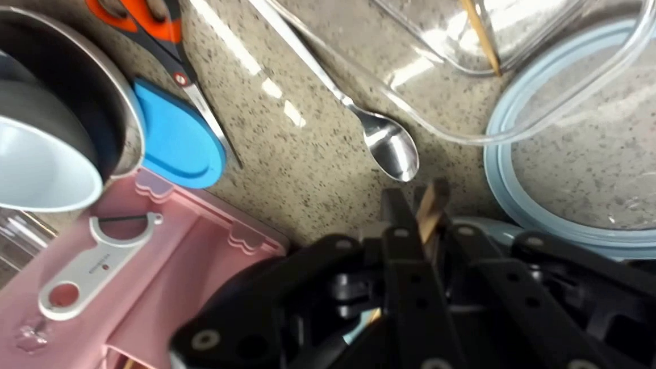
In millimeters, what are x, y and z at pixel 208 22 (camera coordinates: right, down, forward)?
(-92, -125, 321)

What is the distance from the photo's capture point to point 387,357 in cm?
8.3

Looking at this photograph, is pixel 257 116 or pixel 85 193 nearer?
pixel 257 116

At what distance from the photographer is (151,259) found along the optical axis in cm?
42.3

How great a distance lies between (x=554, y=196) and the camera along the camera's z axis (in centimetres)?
31.8

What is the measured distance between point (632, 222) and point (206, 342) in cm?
33.8

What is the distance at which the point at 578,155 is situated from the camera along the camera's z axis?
28.9 centimetres

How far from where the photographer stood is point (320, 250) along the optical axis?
118 mm

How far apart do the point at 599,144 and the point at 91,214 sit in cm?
44.8

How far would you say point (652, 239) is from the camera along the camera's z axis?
0.31 metres

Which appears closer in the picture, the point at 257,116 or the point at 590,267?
the point at 590,267

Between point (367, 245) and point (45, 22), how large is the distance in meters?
0.34

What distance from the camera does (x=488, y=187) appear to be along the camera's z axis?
13.14 inches

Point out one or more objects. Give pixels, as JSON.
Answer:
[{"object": "chopstick", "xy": [428, 218]}]

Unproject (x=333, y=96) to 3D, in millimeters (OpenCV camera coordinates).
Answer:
(4, -70, 327)

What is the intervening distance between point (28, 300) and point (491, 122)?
0.40 metres

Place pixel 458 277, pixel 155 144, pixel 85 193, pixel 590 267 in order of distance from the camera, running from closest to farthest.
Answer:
pixel 590 267 < pixel 458 277 < pixel 85 193 < pixel 155 144

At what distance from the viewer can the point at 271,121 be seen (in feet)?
1.20
